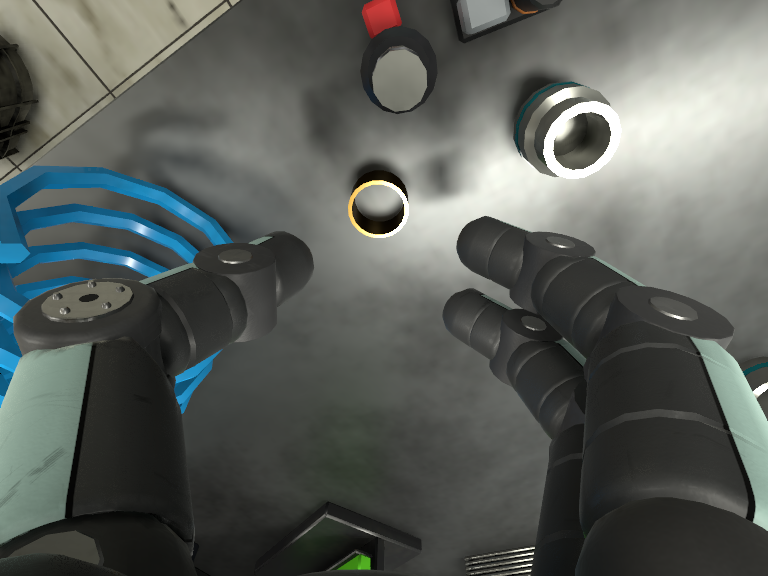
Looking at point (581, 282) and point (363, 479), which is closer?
point (581, 282)

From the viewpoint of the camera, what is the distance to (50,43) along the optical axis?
38.30 inches

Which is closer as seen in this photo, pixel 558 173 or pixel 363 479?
pixel 558 173

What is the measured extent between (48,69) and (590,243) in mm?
1353

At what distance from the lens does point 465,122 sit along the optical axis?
7.84 inches

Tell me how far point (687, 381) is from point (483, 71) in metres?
0.171

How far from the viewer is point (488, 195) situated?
8.63 inches

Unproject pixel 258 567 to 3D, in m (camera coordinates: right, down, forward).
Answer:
(-0.141, 0.314, 0.442)

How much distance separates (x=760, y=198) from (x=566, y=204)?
4.11 inches

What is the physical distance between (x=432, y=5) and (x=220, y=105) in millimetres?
111

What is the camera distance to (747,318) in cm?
25.9

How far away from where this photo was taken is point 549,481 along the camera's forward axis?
0.300 feet

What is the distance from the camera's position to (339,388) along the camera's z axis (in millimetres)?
304

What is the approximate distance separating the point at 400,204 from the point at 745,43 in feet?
0.567

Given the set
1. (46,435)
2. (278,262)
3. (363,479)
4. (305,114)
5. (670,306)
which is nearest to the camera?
(46,435)

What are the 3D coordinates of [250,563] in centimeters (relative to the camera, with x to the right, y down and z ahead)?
(-15.8, 32.6, 46.6)

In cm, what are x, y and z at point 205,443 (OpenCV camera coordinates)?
(-15.6, 13.6, 34.5)

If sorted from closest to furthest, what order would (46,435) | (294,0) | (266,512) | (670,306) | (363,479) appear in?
(46,435), (670,306), (294,0), (363,479), (266,512)

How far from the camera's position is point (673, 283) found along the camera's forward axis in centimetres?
24.6

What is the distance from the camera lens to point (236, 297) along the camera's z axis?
0.112 meters

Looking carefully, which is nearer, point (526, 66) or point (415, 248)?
point (526, 66)

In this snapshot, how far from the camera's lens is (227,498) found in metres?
0.392

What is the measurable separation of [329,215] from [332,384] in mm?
138
